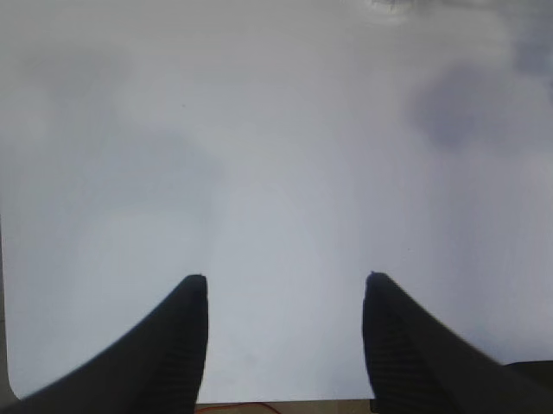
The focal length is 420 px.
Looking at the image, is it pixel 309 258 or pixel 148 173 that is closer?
pixel 309 258

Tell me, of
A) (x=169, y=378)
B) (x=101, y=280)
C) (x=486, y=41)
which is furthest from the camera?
(x=101, y=280)

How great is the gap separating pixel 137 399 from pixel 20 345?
414 mm

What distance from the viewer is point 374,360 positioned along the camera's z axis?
4.25 inches

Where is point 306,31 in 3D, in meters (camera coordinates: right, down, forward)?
(0.026, -0.142, 0.375)

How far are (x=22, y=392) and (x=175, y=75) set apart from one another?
1.070ft

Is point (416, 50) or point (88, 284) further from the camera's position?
point (88, 284)

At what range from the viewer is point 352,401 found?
353 millimetres

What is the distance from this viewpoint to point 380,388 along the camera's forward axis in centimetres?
10.4

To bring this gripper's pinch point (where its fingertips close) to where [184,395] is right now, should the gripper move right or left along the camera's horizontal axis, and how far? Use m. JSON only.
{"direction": "left", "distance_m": 0.023}

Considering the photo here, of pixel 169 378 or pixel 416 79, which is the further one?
pixel 416 79

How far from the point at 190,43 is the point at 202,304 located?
1.097ft

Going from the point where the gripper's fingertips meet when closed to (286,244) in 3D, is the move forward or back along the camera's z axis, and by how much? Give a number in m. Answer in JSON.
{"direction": "forward", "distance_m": 0.246}

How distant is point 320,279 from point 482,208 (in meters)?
0.143

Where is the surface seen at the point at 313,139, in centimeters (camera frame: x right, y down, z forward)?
(3.1, -4.7, 36.8)

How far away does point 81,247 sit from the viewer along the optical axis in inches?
15.62

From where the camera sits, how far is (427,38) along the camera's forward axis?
35.7 cm

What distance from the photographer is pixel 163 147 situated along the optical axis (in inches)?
15.41

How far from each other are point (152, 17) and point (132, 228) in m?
0.198

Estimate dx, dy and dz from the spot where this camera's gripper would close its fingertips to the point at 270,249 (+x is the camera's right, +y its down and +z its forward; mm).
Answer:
(-8, 18, 248)

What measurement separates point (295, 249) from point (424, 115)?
0.156 m

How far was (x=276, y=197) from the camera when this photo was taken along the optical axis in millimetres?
370

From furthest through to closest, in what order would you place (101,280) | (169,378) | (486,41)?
1. (101,280)
2. (486,41)
3. (169,378)

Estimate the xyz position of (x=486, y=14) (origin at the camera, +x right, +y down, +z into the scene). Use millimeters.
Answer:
(172, -146, 351)

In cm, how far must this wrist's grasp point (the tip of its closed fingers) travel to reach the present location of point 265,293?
25.3

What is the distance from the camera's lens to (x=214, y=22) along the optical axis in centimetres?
39.1

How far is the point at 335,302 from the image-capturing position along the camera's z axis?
356 millimetres
